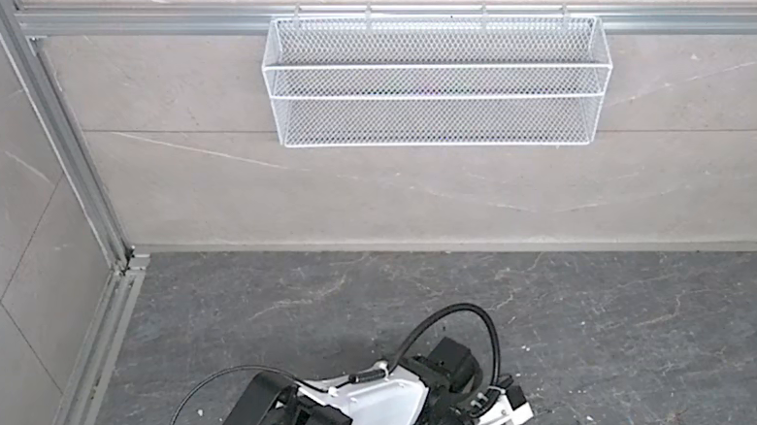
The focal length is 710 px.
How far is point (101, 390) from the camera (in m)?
1.071
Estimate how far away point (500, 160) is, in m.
1.133
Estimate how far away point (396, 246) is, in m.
1.245
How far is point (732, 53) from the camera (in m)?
0.996
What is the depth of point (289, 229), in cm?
123.5
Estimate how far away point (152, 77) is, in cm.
102.0
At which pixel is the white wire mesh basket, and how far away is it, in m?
(326, 89), 0.903 m
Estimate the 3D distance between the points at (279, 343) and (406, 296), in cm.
21.9
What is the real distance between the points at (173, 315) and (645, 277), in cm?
78.8
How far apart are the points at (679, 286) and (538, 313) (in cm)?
24.9
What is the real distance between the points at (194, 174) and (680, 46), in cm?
76.1
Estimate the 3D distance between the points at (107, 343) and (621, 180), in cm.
87.9
